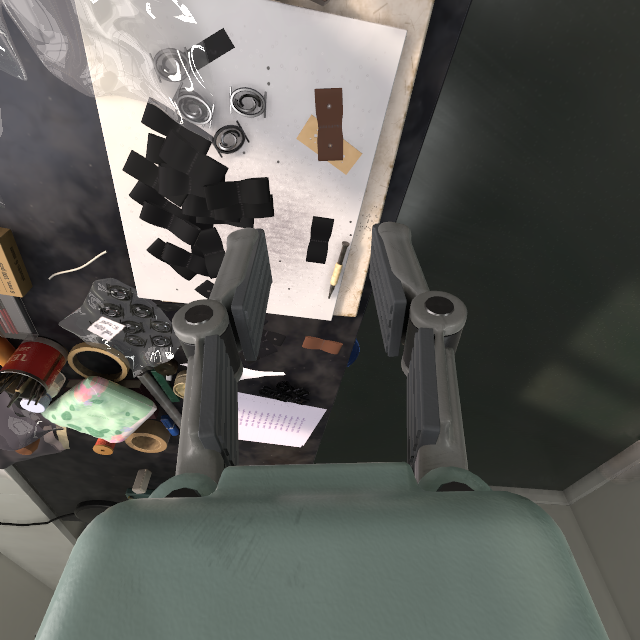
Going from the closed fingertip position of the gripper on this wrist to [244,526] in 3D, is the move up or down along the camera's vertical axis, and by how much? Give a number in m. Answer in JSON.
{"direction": "down", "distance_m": 0.044}

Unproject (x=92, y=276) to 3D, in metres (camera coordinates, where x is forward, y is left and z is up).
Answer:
(0.501, 0.303, 0.058)

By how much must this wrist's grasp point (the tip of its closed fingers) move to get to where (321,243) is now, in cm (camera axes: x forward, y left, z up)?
(30.0, -0.2, 7.2)

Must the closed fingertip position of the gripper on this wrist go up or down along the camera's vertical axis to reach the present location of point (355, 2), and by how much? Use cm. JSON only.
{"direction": "up", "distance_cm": 23.3}

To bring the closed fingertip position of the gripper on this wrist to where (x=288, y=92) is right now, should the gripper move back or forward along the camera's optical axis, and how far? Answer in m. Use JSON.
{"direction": "forward", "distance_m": 0.196}

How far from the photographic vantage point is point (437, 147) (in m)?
1.111

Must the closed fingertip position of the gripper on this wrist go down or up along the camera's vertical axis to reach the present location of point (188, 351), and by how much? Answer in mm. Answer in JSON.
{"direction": "down", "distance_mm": 25}

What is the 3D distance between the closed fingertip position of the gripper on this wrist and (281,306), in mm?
373

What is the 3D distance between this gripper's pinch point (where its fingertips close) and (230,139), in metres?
0.284

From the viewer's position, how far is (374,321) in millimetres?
1602

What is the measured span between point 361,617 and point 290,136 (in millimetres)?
377

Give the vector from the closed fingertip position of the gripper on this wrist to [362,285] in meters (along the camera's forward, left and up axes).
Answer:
(0.355, -0.055, 0.029)

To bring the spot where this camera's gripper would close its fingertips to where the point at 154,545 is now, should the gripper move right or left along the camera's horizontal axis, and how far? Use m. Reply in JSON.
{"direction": "left", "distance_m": 0.022}

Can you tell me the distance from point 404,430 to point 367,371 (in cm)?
61.5

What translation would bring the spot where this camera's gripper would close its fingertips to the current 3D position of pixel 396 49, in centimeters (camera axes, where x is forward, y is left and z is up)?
(17.4, -6.3, 20.6)

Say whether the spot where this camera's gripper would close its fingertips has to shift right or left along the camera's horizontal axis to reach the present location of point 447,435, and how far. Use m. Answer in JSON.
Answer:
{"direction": "right", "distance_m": 0.027}

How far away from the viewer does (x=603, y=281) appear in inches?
57.39

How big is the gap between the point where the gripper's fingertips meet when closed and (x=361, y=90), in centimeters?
27.1

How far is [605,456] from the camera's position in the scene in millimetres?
2453

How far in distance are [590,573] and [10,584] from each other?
3153 mm
